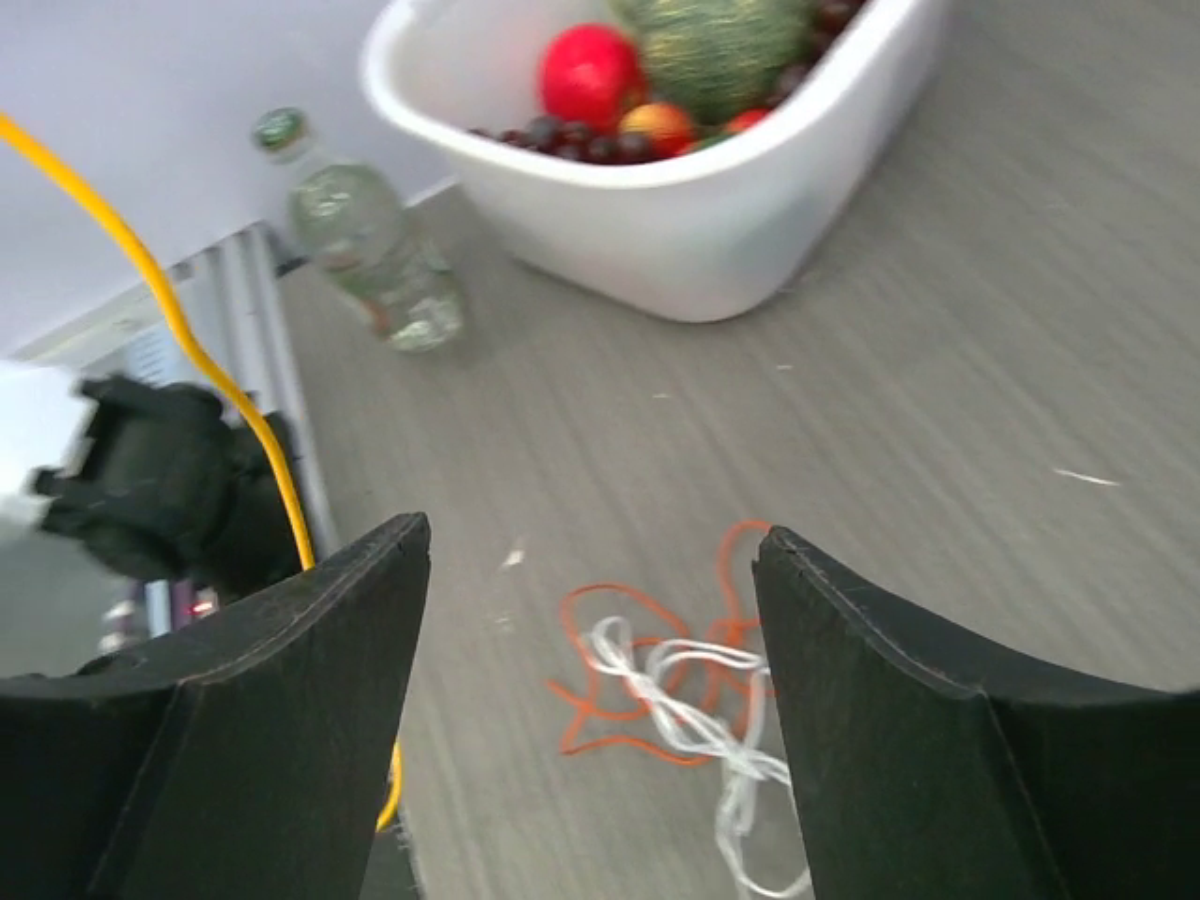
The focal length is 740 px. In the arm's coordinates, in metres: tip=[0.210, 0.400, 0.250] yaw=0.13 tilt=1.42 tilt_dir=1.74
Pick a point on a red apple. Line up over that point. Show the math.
Red apple: at (589, 74)
Spot straight below the gripper: (720, 735)
Gap right in the image ≈ -0.044 m
Gap up in the image ≈ 0.401 m
Image right, in the arm's axes = (cos(yaw), sin(yaw)) = (cos(0.13), sin(0.13)) = (0.992, 0.130)
Image up, in the arm's axes = (-sin(yaw), cos(yaw)) = (-0.130, 0.992)
Move = gap right × image right + gap up × image up = -0.044 × (0.992, 0.130) + 0.401 × (-0.130, 0.992) = (-0.096, 0.392) m
New position = tip + move = (0.210, 0.400) + (-0.096, 0.392) = (0.114, 0.792) m
Distance to move = √((-0.096)² + 0.392²) = 0.404 m
Lined up to begin with (within 0.02 m)? 0.404 ≥ 0.02, so no
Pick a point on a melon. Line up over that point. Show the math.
Melon: at (715, 55)
Spot straight below the gripper: (720, 735)
Gap right in the image ≈ 0.039 m
Gap up in the image ≈ 0.364 m
Image right, in the arm's axes = (cos(yaw), sin(yaw)) = (cos(0.13), sin(0.13)) = (0.992, 0.130)
Image up, in the arm's axes = (-sin(yaw), cos(yaw)) = (-0.130, 0.992)
Move = gap right × image right + gap up × image up = 0.039 × (0.992, 0.130) + 0.364 × (-0.130, 0.992) = (-0.009, 0.366) m
New position = tip + move = (0.210, 0.400) + (-0.009, 0.366) = (0.201, 0.766) m
Distance to move = √((-0.009)² + 0.366²) = 0.366 m
Lined up to begin with (within 0.02 m)? 0.366 ≥ 0.02, so no
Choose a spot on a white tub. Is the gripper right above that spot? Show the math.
White tub: at (689, 239)
Spot straight below the gripper: (720, 735)
Gap right in the image ≈ 0.014 m, ignoring height (the point only appears left of the landing spot because of the viewpoint)
Gap up in the image ≈ 0.212 m
Image right, in the arm's axes = (cos(yaw), sin(yaw)) = (cos(0.13), sin(0.13)) = (0.992, 0.130)
Image up, in the arm's axes = (-sin(yaw), cos(yaw)) = (-0.130, 0.992)
Move = gap right × image right + gap up × image up = 0.014 × (0.992, 0.130) + 0.212 × (-0.130, 0.992) = (-0.014, 0.212) m
New position = tip + move = (0.210, 0.400) + (-0.014, 0.212) = (0.196, 0.612) m
Distance to move = √((-0.014)² + 0.212²) = 0.212 m
Lined up (within 0.02 m)? 0.212 ≥ 0.02, so no
